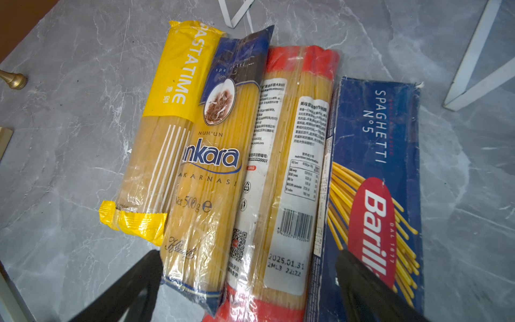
Q: Give a pixel on an Ankara pack, and its distance along the optical axis in inches. It may not be in the frame, in which case answer "None".
A: (x=215, y=167), 6.7 inches
Q: Point to a yellow pack. It may not be in the frame, in which case answer "None".
A: (x=164, y=139)
Q: Find the Barilla box. Give the pixel, then the depth in inches. It may not be in the frame, in which case answer "None".
A: (x=376, y=156), 5.8 inches
Q: Where in the image can you see a red-ended pack? It may not be in the frame, in which case answer "None".
A: (x=293, y=167)
